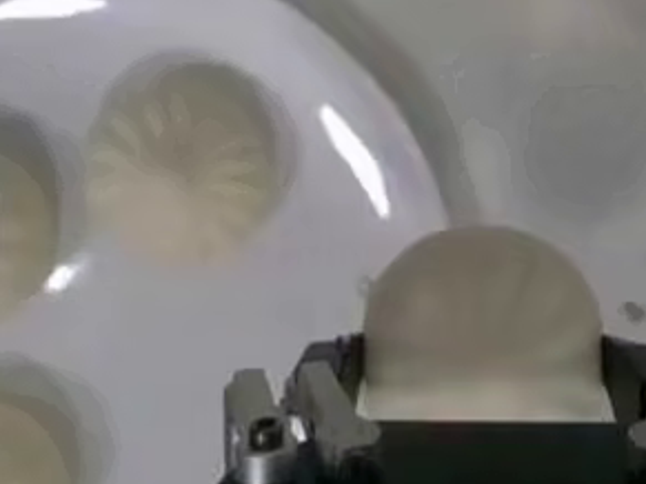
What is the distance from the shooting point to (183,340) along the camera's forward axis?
38.3 centimetres

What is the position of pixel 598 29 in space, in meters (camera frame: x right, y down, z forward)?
(0.158, -0.122, 0.391)

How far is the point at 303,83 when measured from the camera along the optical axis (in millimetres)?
356

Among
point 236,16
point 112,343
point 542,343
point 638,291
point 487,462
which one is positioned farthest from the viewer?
point 638,291

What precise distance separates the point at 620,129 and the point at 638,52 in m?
0.047

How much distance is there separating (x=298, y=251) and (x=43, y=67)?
14.6cm

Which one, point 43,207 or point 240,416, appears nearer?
point 240,416

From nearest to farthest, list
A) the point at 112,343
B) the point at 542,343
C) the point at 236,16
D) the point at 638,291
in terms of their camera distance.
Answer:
1. the point at 542,343
2. the point at 236,16
3. the point at 112,343
4. the point at 638,291

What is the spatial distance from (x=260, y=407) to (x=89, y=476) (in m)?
0.250

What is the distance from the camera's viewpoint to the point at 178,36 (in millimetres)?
352

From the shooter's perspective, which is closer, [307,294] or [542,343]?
[542,343]

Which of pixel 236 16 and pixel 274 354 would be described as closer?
pixel 236 16

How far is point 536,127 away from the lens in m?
0.394

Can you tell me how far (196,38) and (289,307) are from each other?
140 millimetres

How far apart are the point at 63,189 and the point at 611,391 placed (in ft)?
0.871

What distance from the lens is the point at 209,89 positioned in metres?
0.360

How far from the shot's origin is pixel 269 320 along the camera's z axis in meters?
0.385

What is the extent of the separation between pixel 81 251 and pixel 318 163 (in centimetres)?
12.0

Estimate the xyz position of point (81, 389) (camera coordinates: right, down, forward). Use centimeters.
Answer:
(-11.3, 7.0, 38.0)

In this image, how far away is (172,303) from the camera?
37.9cm

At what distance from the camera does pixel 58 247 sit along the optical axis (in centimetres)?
37.0

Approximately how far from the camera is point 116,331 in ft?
1.241

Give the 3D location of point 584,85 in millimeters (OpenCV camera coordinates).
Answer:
(150, -89, 394)
